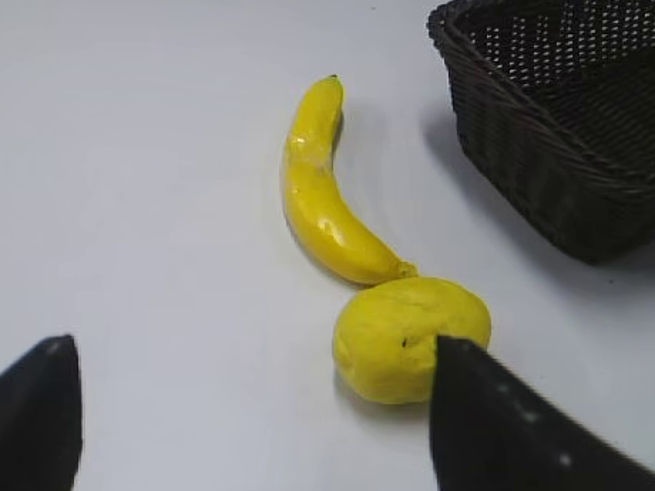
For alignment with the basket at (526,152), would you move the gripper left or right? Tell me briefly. I'm going with right.
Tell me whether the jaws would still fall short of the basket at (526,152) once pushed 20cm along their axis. Yes
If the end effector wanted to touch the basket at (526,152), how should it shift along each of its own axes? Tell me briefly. Go 16.2cm right, 4.5cm down and 29.7cm forward.
